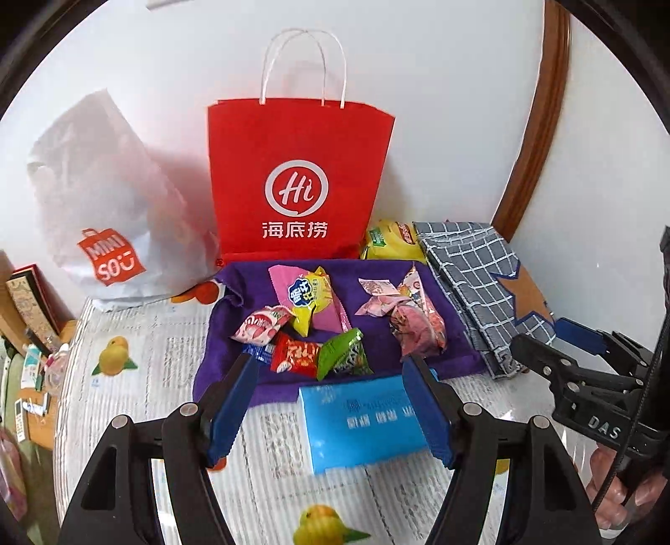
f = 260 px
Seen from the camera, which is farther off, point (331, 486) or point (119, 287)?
Point (119, 287)
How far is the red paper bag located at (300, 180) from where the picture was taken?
About 312 mm
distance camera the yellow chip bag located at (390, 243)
About 456 mm
